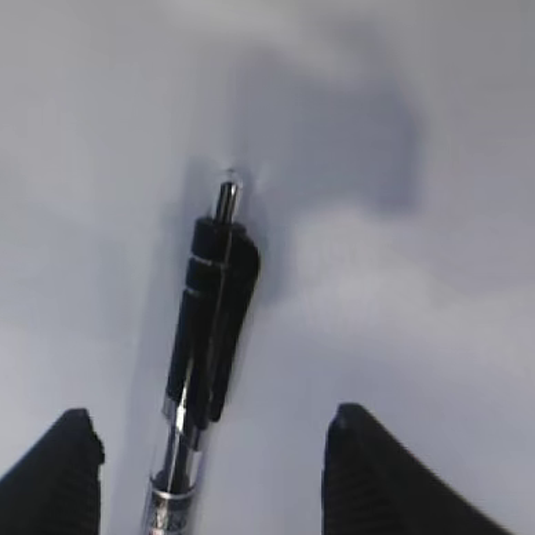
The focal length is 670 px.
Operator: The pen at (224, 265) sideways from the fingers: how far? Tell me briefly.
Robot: It comes to 0.2 inches right.
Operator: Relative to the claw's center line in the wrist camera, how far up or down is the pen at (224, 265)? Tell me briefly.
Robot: Just 0.6 inches up.
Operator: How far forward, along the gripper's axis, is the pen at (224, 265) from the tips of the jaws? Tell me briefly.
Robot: 1.4 inches or so.
